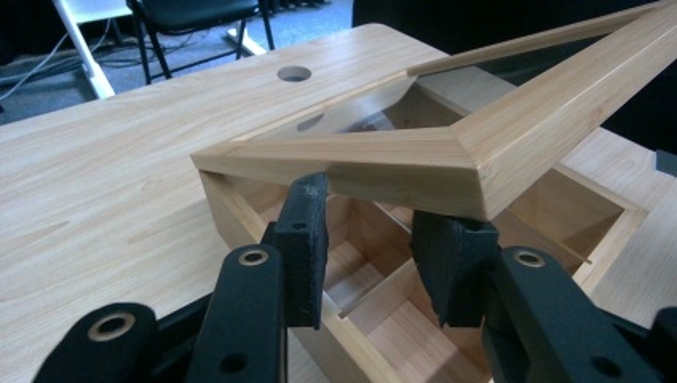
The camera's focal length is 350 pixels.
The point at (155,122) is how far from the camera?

40.9 centimeters.

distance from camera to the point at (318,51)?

56.1 centimeters.

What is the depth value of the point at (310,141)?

14.6 centimeters.

